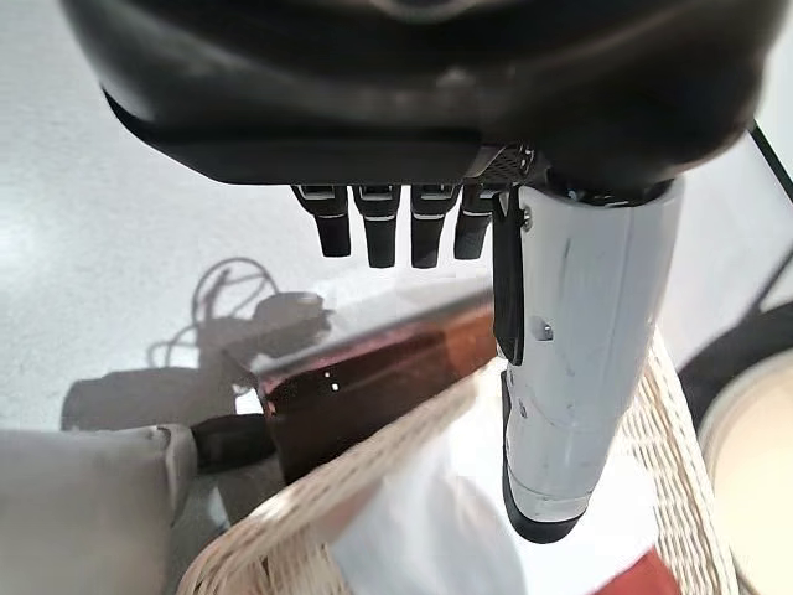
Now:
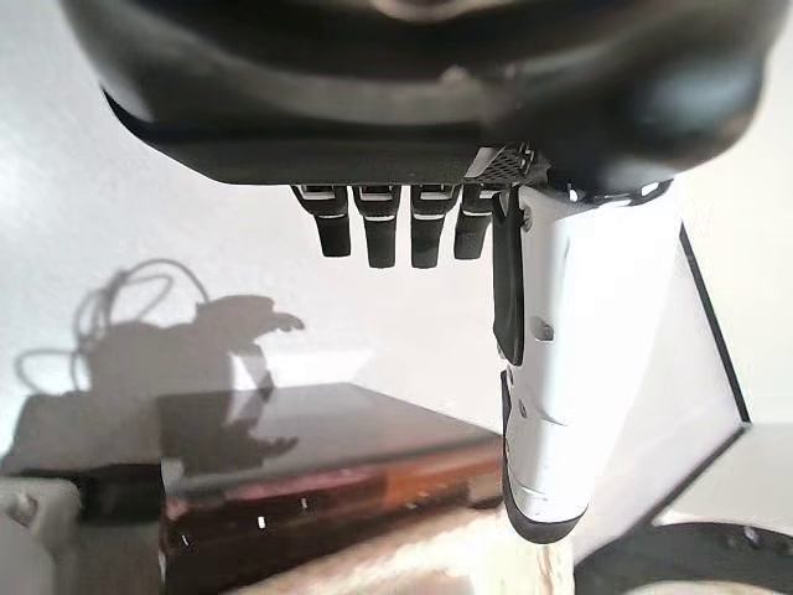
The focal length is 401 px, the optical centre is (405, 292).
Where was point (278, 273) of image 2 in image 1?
[290, 206]
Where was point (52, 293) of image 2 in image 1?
[91, 283]
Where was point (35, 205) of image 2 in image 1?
[40, 206]
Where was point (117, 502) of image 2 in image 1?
[222, 445]
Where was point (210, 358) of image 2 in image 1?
[256, 304]
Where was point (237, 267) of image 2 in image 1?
[249, 211]
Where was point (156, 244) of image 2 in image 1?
[166, 211]
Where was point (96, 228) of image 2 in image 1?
[104, 212]
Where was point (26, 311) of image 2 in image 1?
[75, 306]
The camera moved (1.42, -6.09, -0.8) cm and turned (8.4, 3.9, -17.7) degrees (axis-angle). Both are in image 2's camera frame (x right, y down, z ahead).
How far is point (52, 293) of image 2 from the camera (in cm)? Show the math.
In image 1: (91, 283)
Lens distortion: small
Without the rotation = (91, 283) rotated by (-8.4, -3.9, 17.7) degrees = (58, 238)
Parallax in y = 238 - 293 = -55 px
Pixels from centre = 238 - 292 = -54 px
Depth = (focal length × move down - pixels from centre × move ahead) / parallax = (401 × (-6.09) - (-54) × (-0.8)) / (-55) = (-2442.09 - 43.2) / (-55) = -2485.29 / (-55) = 45.2 cm
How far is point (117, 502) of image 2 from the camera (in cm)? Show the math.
In image 1: (222, 445)
Lens distortion: small
Without the rotation = (222, 445) rotated by (-8.4, -3.9, 17.7) degrees = (124, 448)
Parallax in y = 448 - 502 = -54 px
Pixels from centre = 448 - 292 = 156 px
Depth = (focal length × move down - pixels from centre × move ahead) / parallax = (401 × (-6.09) - 156 × (-0.8)) / (-54) = (-2442.09 - (-124.8)) / (-54) = -2317.29 / (-54) = 42.9 cm
